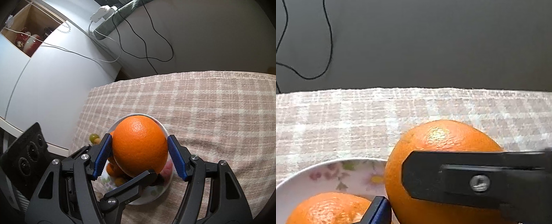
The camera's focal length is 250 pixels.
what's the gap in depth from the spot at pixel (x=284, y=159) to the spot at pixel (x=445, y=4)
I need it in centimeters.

29.9 cm

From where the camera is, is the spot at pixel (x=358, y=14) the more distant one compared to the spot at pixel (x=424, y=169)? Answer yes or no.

yes

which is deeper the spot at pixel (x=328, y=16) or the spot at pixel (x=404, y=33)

the spot at pixel (x=404, y=33)

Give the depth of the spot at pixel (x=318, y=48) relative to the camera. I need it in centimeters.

50.9 cm

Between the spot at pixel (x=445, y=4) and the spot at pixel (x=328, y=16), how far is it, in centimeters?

25.1 cm

